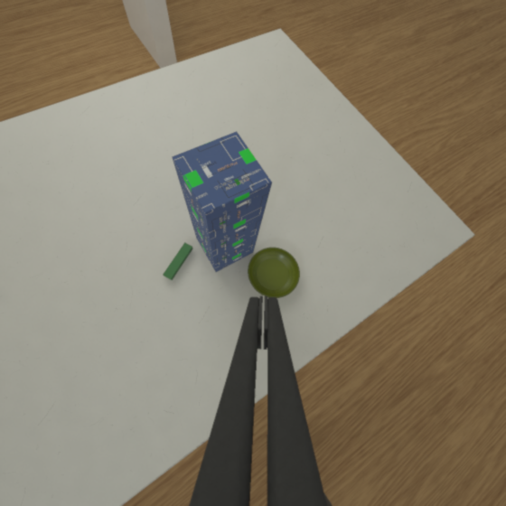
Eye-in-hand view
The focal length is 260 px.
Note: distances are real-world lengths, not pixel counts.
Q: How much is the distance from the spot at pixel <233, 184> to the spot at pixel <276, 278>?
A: 0.217 metres
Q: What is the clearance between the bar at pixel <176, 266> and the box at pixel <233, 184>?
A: 0.013 metres
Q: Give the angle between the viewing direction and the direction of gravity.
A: 20 degrees
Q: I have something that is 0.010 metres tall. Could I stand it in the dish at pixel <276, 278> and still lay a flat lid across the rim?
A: yes
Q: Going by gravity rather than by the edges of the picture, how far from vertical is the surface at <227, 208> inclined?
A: 1 degree
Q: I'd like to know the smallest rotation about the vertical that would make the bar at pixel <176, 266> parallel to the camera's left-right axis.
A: 62 degrees
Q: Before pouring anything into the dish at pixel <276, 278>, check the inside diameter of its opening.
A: 0.079 metres
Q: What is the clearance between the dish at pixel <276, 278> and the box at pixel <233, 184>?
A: 0.007 metres
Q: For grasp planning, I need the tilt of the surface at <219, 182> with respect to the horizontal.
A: 0 degrees
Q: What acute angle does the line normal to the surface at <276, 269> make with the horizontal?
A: 90 degrees
